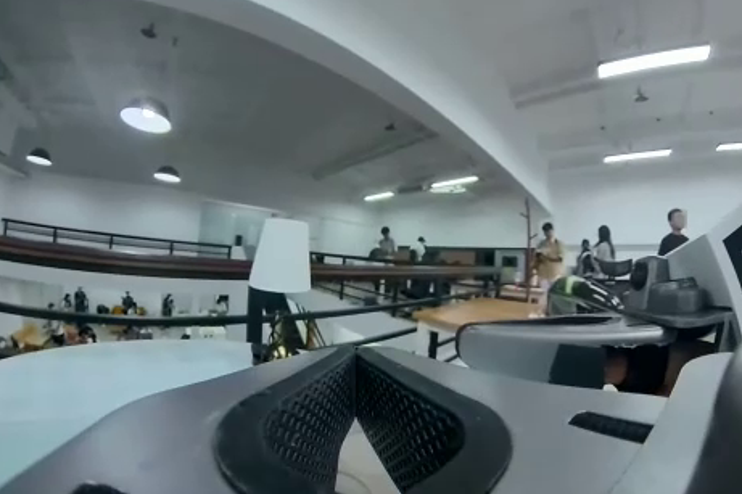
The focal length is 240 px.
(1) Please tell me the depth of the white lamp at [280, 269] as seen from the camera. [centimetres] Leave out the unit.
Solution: 54.4
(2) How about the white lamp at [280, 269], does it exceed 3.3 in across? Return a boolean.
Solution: true
